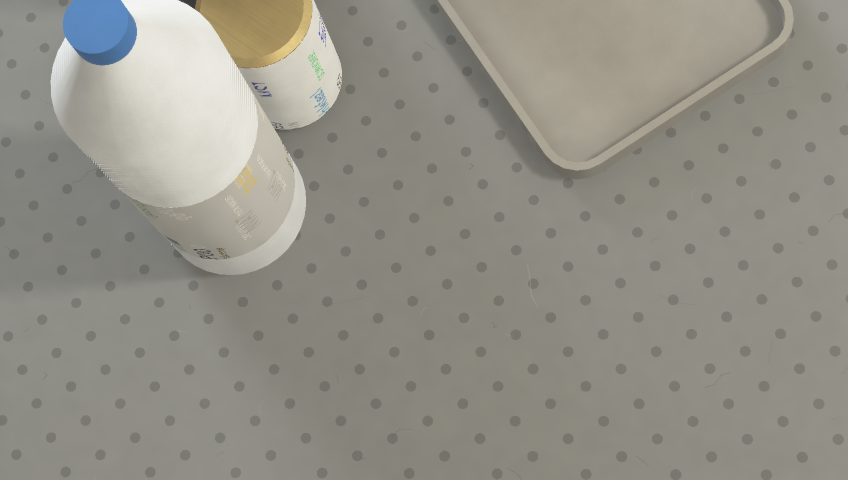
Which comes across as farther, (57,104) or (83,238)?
(83,238)

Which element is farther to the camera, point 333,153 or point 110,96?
point 333,153

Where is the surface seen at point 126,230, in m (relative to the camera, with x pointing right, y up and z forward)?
(-0.180, 0.006, 1.164)

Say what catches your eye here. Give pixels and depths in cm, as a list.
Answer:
- bottle (177, 131): 91.6 cm

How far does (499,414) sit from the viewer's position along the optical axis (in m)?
1.112

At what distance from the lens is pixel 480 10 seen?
117.1 centimetres

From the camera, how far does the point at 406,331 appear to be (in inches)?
44.50

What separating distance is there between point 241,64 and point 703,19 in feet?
0.945

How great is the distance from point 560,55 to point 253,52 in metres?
0.205

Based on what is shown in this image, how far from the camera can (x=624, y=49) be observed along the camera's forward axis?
1.155 meters

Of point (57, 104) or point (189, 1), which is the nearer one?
point (57, 104)

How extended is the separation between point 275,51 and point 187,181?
120 millimetres

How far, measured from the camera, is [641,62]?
1.152 m

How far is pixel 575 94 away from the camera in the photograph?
1.152 metres

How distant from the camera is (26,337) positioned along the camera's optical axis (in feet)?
3.785

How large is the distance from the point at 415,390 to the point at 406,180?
0.127 m

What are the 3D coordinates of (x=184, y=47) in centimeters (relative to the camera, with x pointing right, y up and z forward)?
(-11.3, 9.1, 90.8)

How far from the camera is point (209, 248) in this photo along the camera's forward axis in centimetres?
108.6
